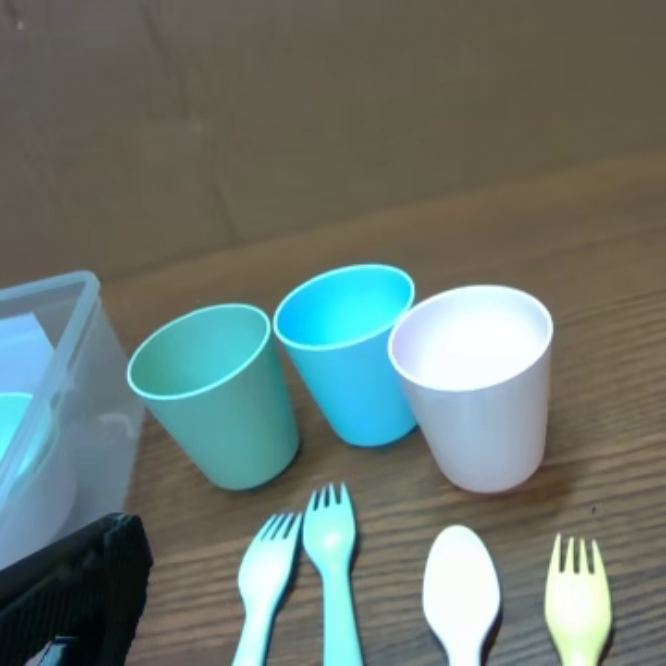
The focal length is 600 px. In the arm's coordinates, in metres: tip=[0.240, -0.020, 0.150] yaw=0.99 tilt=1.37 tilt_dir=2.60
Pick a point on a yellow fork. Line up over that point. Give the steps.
Yellow fork: at (579, 613)
Where the gripper would land: below the image
Gap right in the image ≈ 0.033 m
Gap up in the image ≈ 0.067 m
Image right, in the arm's axes = (cos(yaw), sin(yaw)) = (cos(0.99), sin(0.99)) = (0.549, 0.836)
Image up, in the arm's axes = (-sin(yaw), cos(yaw)) = (-0.836, 0.549)
Move = gap right · image right + gap up · image up = 0.033 · (0.549, 0.836) + 0.067 · (-0.836, 0.549) = (-0.038, 0.064) m
Goal = tip + move = (0.240, -0.020) + (-0.038, 0.064) = (0.202, 0.044) m
Length of the move = √((-0.038)² + 0.064²) = 0.074 m
Lined up to begin with (within 0.02 m)? 0.074 ≥ 0.02, so no
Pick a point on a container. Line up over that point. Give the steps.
Container: at (15, 341)
Where the gripper would land: below the image
Gap right in the image ≈ -0.286 m
Gap up in the image ≈ 0.242 m
Image right, in the arm's axes = (cos(yaw), sin(yaw)) = (cos(0.99), sin(0.99)) = (0.549, 0.836)
Image up, in the arm's axes = (-sin(yaw), cos(yaw)) = (-0.836, 0.549)
Move = gap right · image right + gap up · image up = -0.286 · (0.549, 0.836) + 0.242 · (-0.836, 0.549) = (-0.359, -0.106) m
Goal = tip + move = (0.240, -0.020) + (-0.359, -0.106) = (-0.119, -0.126) m
Length of the move = √((-0.359)² + (-0.106)²) = 0.374 m
Lined up to begin with (within 0.02 m)? 0.374 ≥ 0.02, so no
